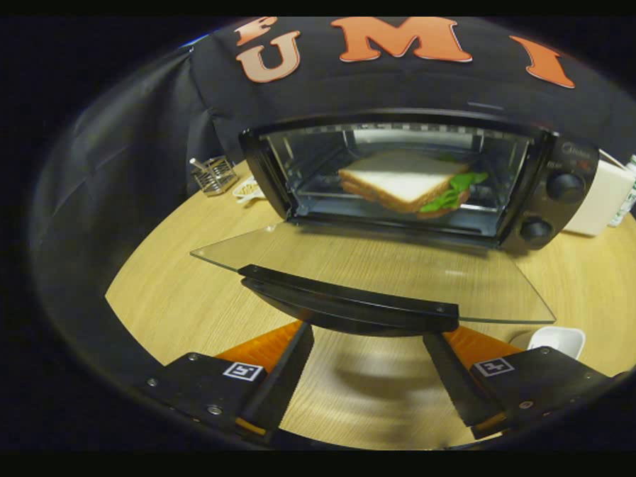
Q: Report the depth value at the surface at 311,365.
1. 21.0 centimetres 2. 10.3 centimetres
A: 1. 21.0 centimetres
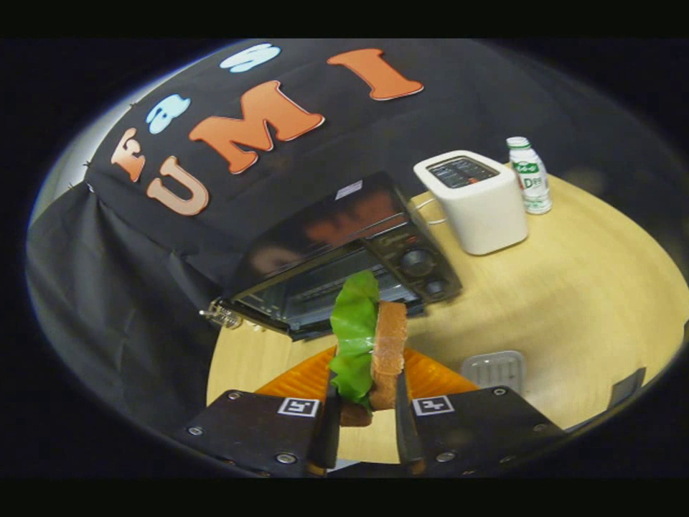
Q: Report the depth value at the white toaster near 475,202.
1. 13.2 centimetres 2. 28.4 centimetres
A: 2. 28.4 centimetres
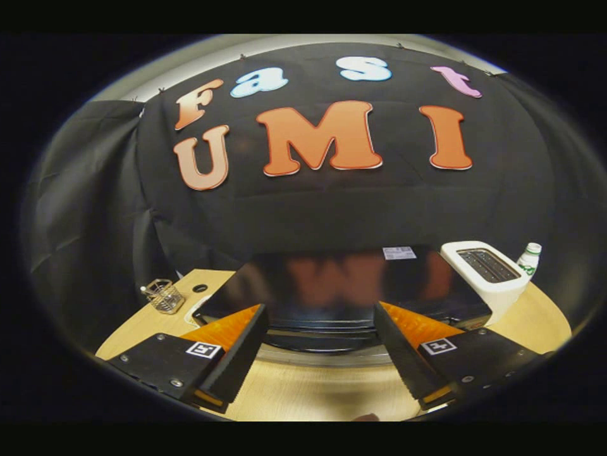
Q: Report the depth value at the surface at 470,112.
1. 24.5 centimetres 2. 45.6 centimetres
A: 2. 45.6 centimetres
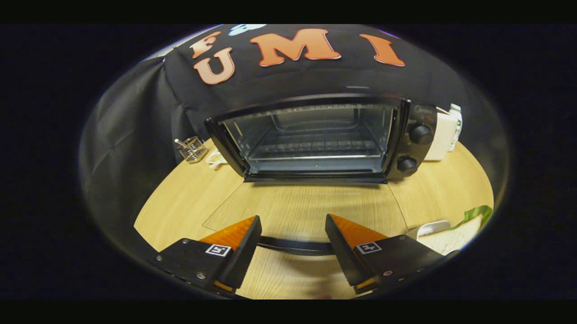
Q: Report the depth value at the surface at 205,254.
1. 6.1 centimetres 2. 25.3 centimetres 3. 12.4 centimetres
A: 1. 6.1 centimetres
